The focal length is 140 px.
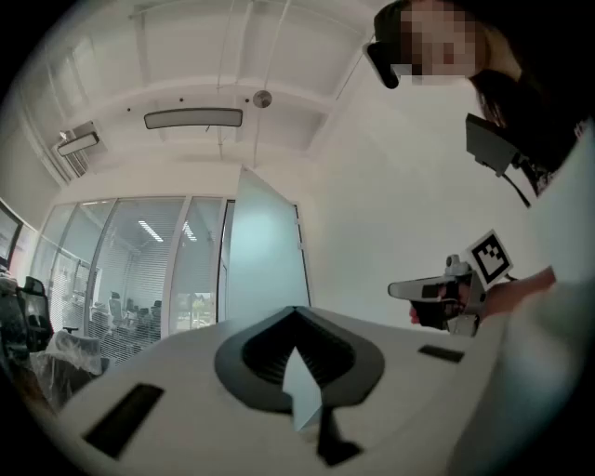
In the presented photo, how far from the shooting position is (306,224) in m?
1.642

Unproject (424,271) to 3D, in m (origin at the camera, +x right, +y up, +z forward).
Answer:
(0.705, -0.184, 0.606)

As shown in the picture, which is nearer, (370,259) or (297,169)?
(370,259)

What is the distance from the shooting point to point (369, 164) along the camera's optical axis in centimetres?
108.0

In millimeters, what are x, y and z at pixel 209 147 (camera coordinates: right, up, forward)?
(-1393, 1451, 1807)

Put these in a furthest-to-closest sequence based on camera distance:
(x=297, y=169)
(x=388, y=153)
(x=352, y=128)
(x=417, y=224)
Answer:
1. (x=297, y=169)
2. (x=352, y=128)
3. (x=388, y=153)
4. (x=417, y=224)

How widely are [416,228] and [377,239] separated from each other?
0.294 metres

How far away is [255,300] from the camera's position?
0.792 m

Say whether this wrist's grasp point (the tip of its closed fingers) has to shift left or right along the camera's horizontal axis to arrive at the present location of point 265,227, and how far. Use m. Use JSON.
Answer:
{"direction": "left", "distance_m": 0.261}

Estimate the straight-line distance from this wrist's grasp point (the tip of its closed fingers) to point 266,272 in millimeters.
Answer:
897

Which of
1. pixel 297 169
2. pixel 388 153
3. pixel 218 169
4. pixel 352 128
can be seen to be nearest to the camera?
pixel 388 153

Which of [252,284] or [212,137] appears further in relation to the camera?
[212,137]

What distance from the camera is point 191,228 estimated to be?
4.074 feet

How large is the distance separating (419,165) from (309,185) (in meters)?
1.473

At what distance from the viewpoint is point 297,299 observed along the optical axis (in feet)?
3.742

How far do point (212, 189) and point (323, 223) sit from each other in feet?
4.596

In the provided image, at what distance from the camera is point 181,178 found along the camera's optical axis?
1.427m

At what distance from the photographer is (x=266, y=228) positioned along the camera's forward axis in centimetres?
112.9

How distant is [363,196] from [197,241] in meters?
1.596

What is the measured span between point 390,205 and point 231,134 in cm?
249.2

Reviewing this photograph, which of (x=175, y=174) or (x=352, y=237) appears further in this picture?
(x=175, y=174)

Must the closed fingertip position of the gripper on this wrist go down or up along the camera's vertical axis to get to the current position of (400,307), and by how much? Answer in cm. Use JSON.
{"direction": "down", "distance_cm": 37.5}

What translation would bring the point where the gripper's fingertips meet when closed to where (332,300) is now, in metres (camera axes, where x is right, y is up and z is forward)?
(0.341, -0.564, 1.171)

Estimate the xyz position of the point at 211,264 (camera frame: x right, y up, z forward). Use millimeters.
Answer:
(-782, -247, 1164)

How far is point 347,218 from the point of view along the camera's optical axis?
4.185ft

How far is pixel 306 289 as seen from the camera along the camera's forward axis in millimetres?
1313

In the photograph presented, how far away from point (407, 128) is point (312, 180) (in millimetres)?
1450
